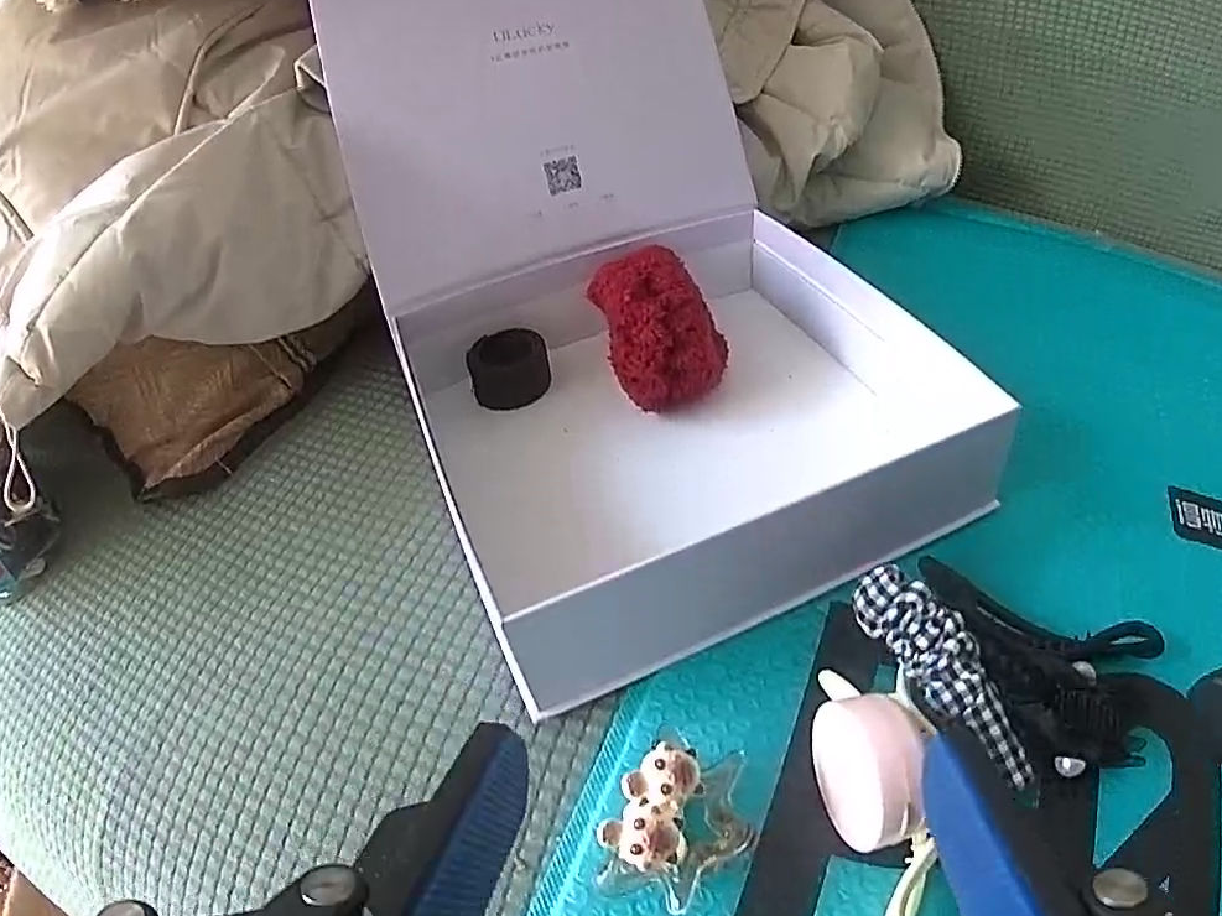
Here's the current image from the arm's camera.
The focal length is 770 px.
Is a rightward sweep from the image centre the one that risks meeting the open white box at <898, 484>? yes
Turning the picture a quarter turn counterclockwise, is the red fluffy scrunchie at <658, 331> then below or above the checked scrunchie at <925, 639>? below
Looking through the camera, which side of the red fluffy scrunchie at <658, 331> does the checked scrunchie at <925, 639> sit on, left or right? right
